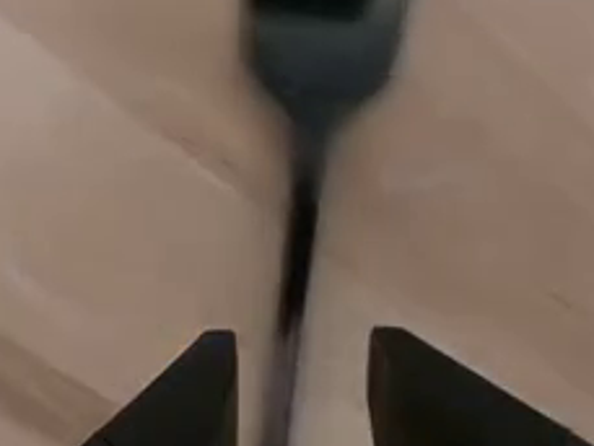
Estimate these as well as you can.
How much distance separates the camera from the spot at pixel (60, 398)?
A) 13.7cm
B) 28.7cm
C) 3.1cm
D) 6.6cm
A
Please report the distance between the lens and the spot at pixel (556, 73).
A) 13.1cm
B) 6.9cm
A
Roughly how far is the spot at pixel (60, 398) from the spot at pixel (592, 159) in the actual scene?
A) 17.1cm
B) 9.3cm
B
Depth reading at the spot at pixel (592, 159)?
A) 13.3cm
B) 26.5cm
A
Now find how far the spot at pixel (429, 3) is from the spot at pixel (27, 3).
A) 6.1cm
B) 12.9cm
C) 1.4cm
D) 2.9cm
A
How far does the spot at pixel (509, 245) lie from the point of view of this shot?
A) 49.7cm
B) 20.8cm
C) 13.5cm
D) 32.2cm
C
